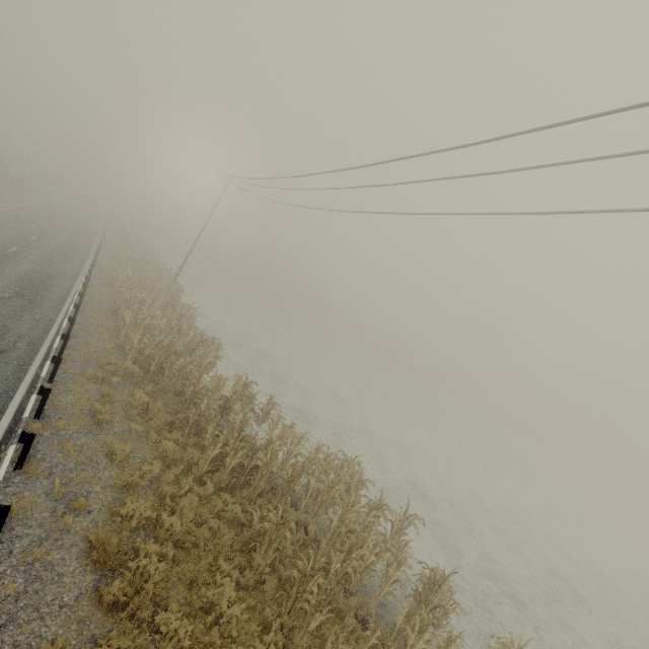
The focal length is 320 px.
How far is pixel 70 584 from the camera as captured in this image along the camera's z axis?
572 cm

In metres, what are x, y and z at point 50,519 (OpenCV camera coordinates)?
(-5.44, 3.87, 6.43)

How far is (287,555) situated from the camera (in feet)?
27.4

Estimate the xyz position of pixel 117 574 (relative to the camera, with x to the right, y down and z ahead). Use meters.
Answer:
(-3.97, 4.79, 6.22)

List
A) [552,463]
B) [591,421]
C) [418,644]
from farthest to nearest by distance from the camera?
[591,421], [552,463], [418,644]

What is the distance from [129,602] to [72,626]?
0.79 m

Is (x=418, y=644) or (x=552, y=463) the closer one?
(x=418, y=644)

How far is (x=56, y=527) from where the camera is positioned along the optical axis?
21.3 feet

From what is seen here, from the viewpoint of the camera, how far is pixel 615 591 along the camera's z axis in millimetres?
16500

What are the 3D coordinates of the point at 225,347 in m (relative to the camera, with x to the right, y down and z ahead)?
(-7.29, 1.68, 23.94)

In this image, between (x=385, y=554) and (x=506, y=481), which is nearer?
(x=385, y=554)

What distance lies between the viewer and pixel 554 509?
25.8 metres

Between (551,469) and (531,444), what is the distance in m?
11.0

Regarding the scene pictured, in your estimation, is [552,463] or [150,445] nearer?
[150,445]

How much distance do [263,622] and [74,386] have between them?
8969mm

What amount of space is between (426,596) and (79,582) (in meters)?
7.80

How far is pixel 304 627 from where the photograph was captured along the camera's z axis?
649 centimetres

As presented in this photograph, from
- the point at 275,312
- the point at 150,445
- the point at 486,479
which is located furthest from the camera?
the point at 275,312

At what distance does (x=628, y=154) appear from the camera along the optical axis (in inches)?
225

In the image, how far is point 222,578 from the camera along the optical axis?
7312 millimetres
